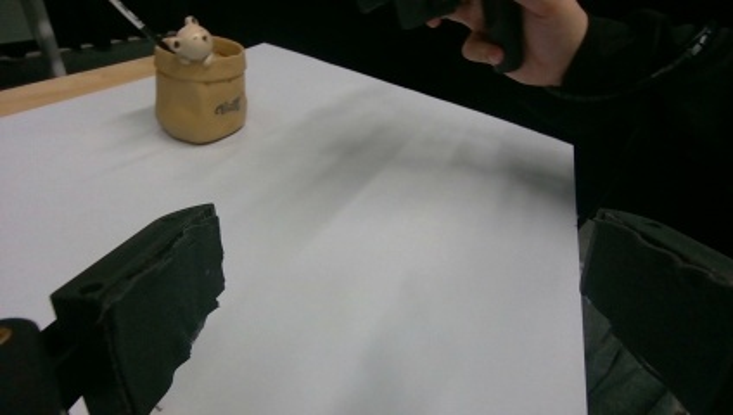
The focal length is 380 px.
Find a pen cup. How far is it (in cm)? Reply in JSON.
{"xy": [199, 89], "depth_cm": 32.2}
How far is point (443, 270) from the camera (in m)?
0.280
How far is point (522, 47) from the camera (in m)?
0.314
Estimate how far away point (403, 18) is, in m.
0.230
